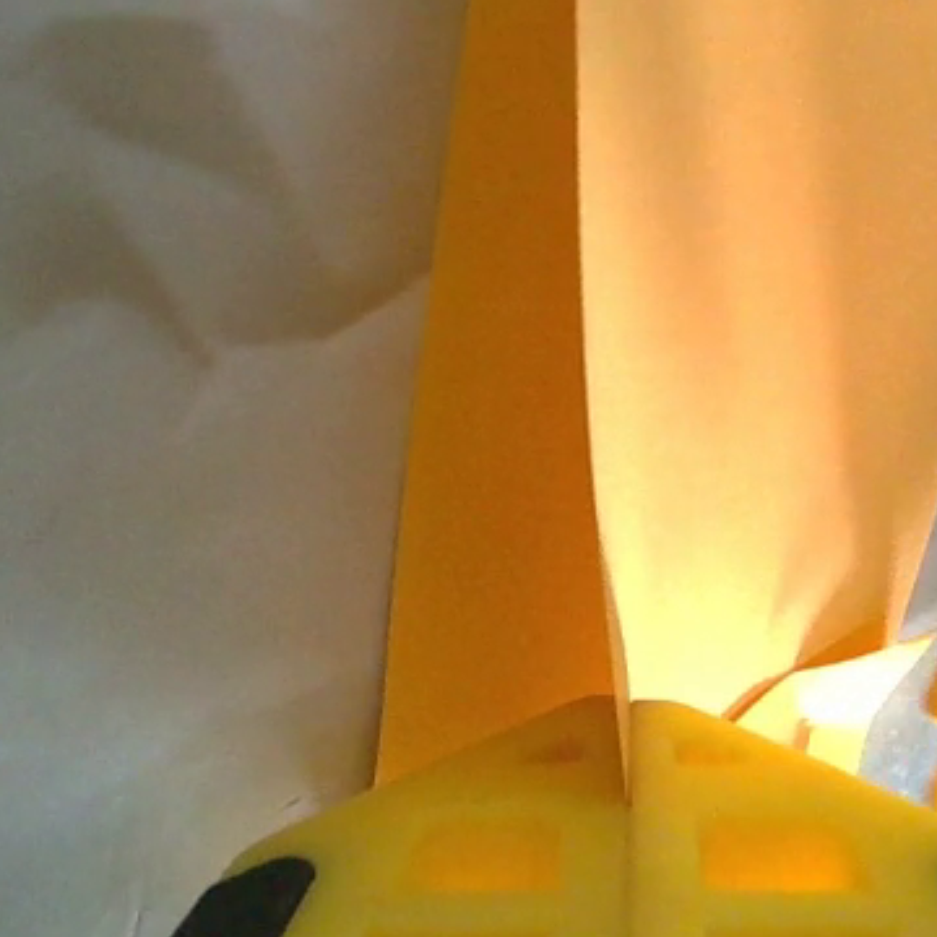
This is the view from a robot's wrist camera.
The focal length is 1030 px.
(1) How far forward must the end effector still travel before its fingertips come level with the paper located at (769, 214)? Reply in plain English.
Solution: Only counting the approach direction, the paper located at (769, 214) is forward of the fingertip plane by 1.1 in.
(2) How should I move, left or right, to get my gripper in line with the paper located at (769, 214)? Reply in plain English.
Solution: To grasp the paper located at (769, 214), the jaws have to slide right.
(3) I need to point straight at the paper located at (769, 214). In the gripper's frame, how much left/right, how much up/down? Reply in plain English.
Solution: In the gripper frame, pointing the fingers straight at the paper located at (769, 214) calls for a shift of 0.5 in right and 1.7 in up.
